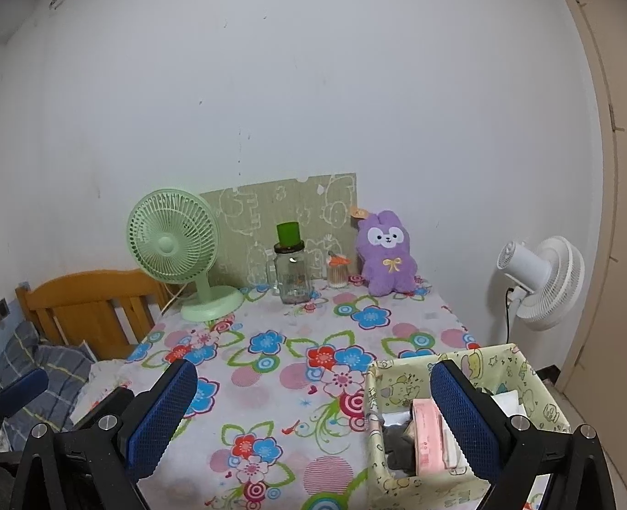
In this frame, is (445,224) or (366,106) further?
(445,224)

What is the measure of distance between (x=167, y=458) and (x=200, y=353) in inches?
9.77

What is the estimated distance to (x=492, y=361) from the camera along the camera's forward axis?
0.28 m

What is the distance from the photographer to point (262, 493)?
8.94 inches

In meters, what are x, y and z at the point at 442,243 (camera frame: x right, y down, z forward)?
(0.379, -0.040, 0.770)

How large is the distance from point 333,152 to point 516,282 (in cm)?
62.5

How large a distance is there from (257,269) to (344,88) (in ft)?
1.81

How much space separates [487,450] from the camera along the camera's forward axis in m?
0.06

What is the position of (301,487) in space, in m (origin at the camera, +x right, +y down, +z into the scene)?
(-0.013, 0.254, 0.233)

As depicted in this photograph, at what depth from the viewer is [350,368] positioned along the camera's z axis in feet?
1.39

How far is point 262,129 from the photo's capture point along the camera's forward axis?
0.68 m

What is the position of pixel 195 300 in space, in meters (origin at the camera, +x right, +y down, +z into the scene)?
(-0.311, 0.114, 0.693)

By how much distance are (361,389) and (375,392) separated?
0.14m

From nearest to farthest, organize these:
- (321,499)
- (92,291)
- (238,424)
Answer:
(321,499), (238,424), (92,291)

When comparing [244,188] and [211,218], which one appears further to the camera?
[244,188]

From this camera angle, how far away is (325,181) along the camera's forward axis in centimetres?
72.1

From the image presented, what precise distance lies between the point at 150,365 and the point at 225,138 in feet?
1.89

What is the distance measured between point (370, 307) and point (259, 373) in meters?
0.28

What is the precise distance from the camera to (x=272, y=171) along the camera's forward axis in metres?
0.71

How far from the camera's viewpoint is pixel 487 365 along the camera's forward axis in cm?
27.8

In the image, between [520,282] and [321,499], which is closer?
[321,499]

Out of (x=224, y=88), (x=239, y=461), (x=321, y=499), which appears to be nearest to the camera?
(x=321, y=499)

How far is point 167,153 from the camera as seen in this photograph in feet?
2.24
